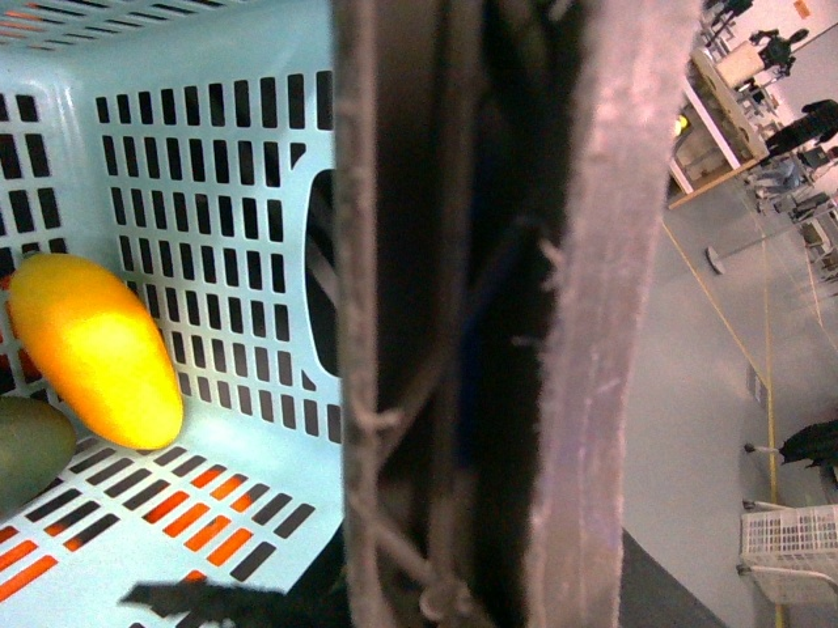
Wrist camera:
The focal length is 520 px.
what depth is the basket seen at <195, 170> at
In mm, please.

261 millimeters

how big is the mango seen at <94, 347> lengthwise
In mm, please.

122 millimeters

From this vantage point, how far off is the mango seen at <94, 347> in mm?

260 millimeters

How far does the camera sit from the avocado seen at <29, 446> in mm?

251 millimeters

